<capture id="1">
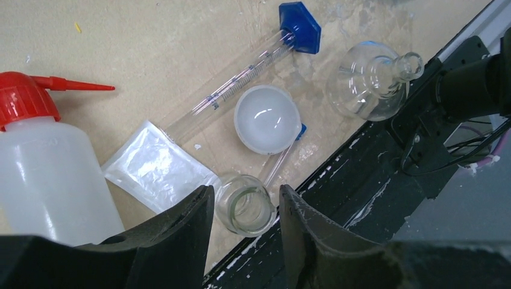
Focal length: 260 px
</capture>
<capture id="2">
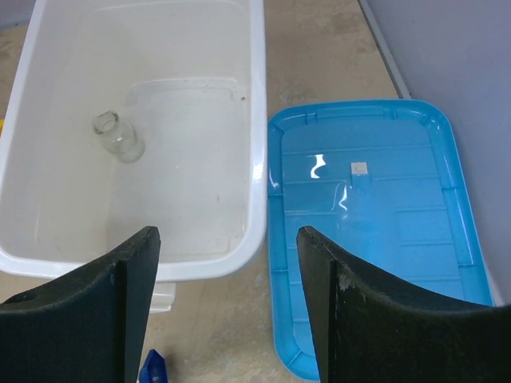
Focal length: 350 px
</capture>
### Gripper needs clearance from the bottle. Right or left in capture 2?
Right.

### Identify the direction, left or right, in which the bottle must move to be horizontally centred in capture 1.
Left.

